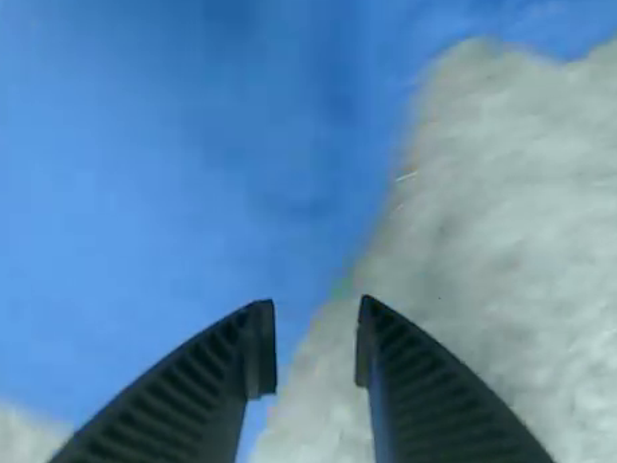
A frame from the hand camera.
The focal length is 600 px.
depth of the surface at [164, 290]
approx. 23.6 centimetres
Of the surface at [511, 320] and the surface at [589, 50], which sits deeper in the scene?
the surface at [511, 320]
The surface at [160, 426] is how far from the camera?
approx. 9.4 centimetres
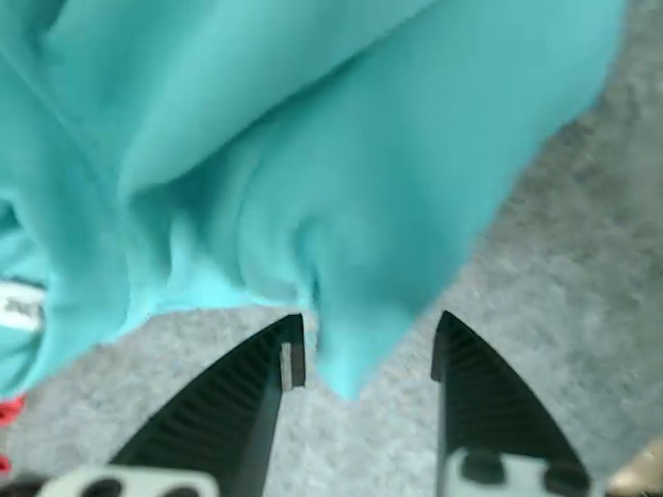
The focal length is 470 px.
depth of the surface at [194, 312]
approx. 14.9 centimetres
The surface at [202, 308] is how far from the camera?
approx. 14.8 centimetres
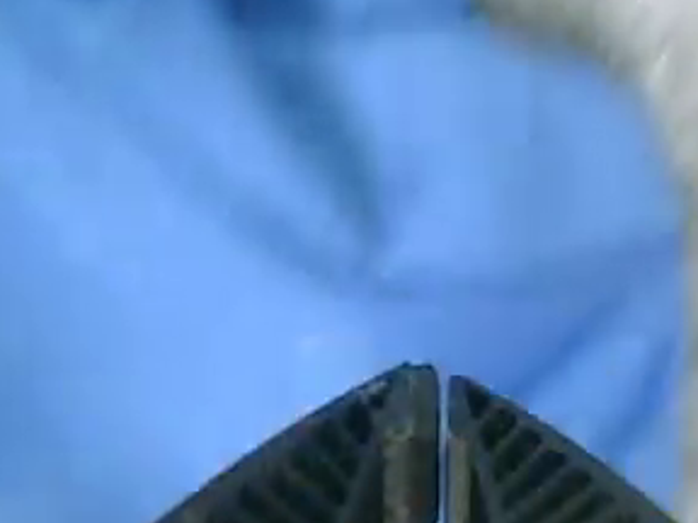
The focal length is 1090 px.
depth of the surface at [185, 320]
approx. 21.0 centimetres
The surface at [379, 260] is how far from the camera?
approx. 19.7 centimetres
